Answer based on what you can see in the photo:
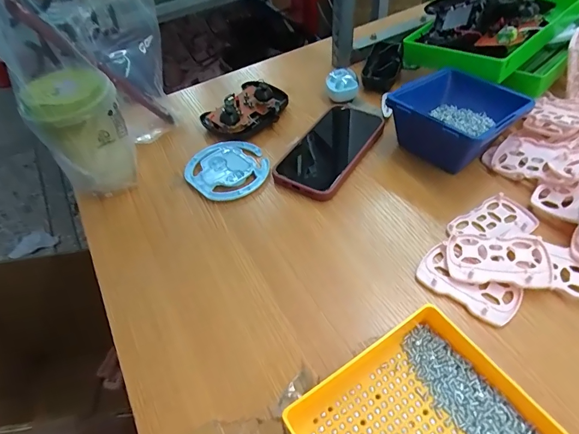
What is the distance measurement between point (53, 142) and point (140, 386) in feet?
0.89

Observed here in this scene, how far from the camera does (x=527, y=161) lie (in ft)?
1.43

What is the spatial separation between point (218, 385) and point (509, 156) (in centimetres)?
40.2

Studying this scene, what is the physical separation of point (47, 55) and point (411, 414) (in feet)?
1.68

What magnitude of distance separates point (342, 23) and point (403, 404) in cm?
52.7

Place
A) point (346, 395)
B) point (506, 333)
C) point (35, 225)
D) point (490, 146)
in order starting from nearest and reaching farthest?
point (346, 395) → point (506, 333) → point (490, 146) → point (35, 225)

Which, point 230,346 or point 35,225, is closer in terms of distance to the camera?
point 230,346

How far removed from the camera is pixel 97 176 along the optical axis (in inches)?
17.83

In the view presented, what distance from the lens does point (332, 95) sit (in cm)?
55.7

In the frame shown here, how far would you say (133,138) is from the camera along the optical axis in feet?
1.71

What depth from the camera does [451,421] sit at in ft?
0.91

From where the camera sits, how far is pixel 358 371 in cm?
30.6

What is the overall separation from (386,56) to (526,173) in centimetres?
29.5

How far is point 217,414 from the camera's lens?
307 millimetres

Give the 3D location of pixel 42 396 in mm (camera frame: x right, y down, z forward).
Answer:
(-628, 456, 968)

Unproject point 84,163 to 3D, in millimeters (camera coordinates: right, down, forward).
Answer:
(-235, -62, 436)

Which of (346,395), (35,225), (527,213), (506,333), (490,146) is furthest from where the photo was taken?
(35,225)

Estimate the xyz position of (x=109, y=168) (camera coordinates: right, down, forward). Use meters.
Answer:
(-0.210, -0.056, 0.446)

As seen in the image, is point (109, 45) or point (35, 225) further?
point (35, 225)

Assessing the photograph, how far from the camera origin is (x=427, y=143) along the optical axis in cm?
45.2

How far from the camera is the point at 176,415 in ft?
1.02

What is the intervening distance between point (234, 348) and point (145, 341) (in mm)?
89

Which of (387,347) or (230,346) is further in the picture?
(230,346)
